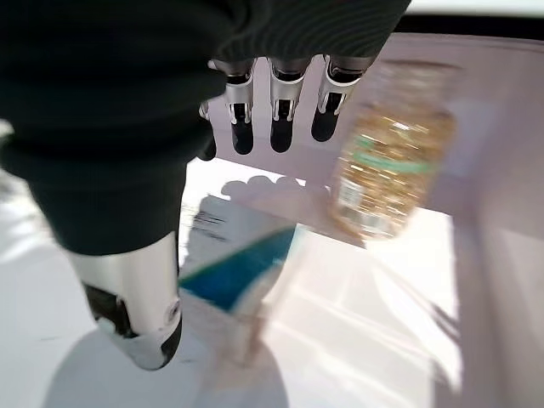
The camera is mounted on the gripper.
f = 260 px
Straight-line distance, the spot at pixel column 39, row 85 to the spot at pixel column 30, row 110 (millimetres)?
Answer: 4 mm.
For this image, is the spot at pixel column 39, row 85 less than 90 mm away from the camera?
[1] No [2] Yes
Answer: 2
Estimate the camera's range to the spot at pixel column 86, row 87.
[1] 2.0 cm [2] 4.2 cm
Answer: 2
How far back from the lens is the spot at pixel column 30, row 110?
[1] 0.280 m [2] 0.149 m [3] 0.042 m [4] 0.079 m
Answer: 3
